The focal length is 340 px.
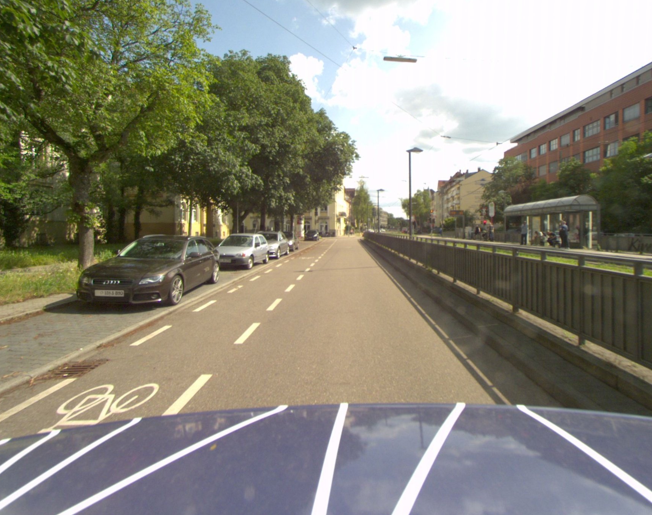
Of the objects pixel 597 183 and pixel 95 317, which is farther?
pixel 597 183

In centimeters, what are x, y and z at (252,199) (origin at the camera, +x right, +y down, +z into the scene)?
(-471, -380, 2256)

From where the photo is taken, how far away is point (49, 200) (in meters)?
26.7

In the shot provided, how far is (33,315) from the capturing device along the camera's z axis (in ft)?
23.3

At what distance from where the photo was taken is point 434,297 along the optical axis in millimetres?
7721

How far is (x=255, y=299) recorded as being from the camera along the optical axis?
8801mm

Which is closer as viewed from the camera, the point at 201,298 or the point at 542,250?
the point at 201,298

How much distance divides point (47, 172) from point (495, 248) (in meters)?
33.4

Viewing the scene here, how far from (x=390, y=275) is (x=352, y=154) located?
16658mm

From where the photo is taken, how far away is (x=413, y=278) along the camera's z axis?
10537mm

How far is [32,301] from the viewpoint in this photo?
7.99 meters

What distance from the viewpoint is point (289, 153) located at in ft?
72.5

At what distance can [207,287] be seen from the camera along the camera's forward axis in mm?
10108

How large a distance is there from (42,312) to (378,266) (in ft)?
36.5

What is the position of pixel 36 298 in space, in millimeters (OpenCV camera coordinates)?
(-6383, 877, 8145)

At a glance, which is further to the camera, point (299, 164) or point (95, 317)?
point (299, 164)

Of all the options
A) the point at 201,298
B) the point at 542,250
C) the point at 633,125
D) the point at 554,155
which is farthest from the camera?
the point at 554,155

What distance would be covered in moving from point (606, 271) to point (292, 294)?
12.0 metres

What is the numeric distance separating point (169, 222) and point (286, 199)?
23180 millimetres

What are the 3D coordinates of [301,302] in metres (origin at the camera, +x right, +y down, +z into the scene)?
(-0.54, 1.03, 8.17)

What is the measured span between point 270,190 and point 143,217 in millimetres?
25485

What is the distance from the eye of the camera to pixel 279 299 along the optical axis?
8.65 metres

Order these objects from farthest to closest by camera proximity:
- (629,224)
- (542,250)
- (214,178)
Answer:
(629,224), (542,250), (214,178)
